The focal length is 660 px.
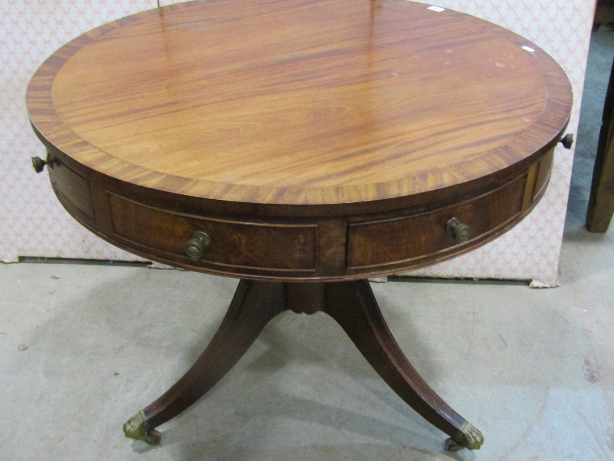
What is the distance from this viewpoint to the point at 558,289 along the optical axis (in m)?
2.00

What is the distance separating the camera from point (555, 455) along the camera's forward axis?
147 cm

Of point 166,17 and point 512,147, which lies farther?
point 166,17

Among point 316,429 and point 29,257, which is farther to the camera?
point 29,257

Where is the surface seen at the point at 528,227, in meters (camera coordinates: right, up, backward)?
(0.65, 0.01, -1.96)

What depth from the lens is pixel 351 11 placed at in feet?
4.94

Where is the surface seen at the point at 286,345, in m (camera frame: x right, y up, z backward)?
(-0.06, -0.31, -1.79)

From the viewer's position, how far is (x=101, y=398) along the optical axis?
5.25 feet

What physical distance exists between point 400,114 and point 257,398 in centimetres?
86

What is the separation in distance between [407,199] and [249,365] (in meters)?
0.98

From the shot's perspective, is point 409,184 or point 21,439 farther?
point 21,439

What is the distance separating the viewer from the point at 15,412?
1.56 m

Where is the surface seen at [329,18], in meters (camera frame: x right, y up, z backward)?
(0.05, 0.47, -1.47)

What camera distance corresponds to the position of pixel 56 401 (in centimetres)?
159

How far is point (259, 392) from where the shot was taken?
1.64 metres

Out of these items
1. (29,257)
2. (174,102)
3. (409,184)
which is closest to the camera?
(409,184)

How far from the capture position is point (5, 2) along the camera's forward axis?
1.75 m

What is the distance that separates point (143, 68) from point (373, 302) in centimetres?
67

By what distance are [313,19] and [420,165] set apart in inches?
26.9

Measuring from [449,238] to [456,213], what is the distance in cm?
4

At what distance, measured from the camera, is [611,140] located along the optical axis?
205 cm

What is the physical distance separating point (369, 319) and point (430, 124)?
0.54 meters

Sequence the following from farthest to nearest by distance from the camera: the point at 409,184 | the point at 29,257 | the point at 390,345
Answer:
the point at 29,257 → the point at 390,345 → the point at 409,184
